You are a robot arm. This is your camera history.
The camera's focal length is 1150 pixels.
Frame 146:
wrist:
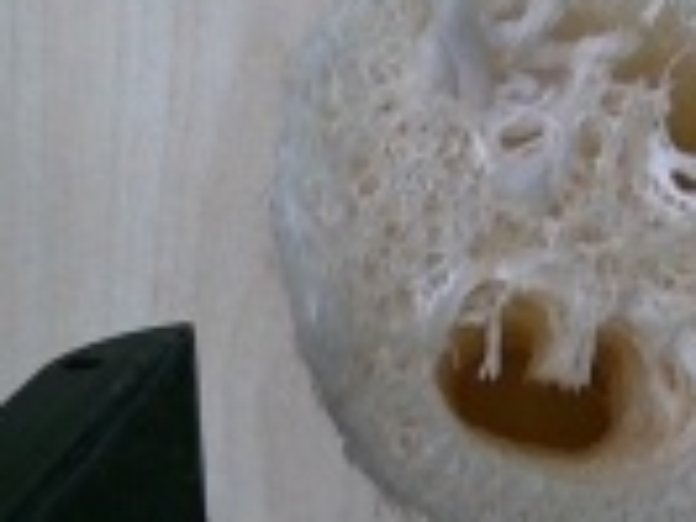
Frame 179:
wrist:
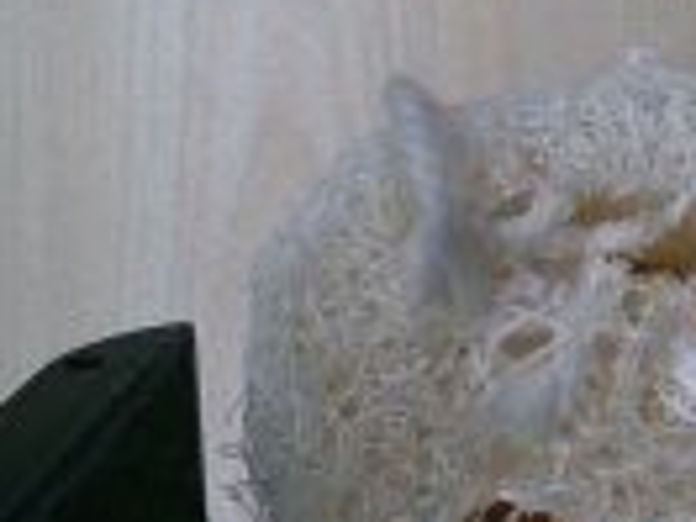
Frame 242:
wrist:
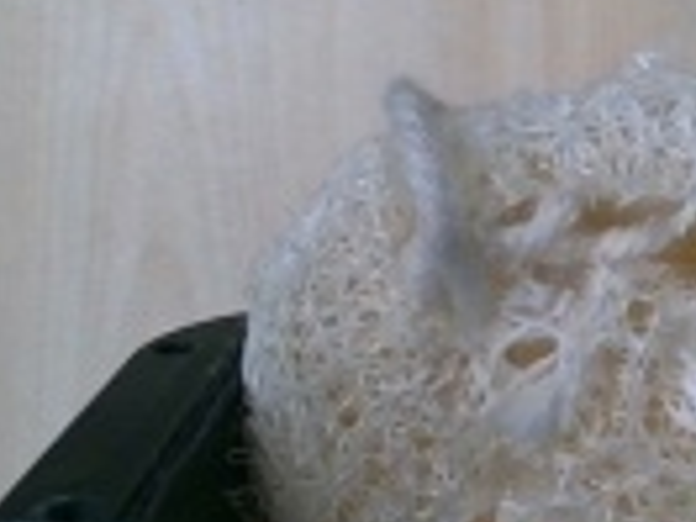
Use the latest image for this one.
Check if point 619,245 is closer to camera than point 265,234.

yep

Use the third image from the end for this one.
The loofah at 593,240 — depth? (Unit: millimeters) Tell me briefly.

Close to 102 mm.

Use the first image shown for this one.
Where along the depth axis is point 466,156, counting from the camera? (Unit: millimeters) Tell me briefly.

Depth: 100 mm.

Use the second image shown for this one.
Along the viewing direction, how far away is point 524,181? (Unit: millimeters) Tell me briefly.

Approximately 84 mm.

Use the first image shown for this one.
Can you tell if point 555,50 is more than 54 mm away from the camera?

yep

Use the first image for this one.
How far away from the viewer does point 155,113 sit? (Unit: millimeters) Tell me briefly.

It's 191 mm away.

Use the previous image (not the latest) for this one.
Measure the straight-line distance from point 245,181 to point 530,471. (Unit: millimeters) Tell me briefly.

Close to 98 mm.

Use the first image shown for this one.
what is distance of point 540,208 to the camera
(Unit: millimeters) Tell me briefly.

Its depth is about 100 mm.

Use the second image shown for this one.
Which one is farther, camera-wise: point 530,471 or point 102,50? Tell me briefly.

That would be point 102,50.

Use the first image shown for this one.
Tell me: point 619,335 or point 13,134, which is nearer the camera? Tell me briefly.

point 619,335

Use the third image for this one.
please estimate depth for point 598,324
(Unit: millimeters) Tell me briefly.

I'd estimate 69 mm.

